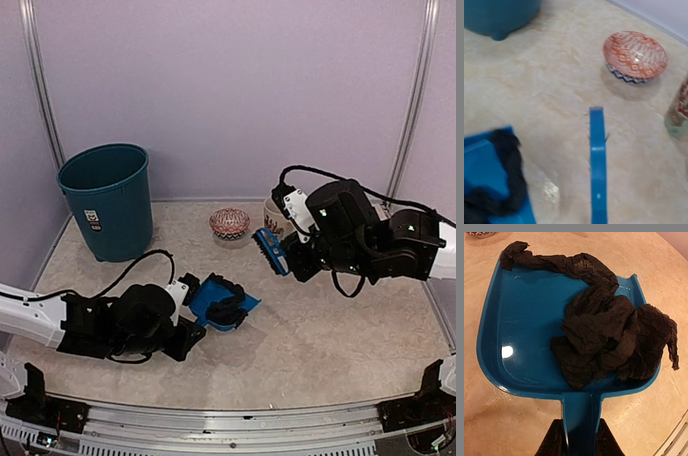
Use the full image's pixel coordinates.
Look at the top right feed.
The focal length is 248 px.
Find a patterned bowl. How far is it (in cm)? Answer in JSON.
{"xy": [635, 54], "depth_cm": 48.1}
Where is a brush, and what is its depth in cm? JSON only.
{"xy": [596, 165], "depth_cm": 11.5}
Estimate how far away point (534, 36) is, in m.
0.498
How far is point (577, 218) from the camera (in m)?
0.330
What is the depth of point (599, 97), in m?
0.439
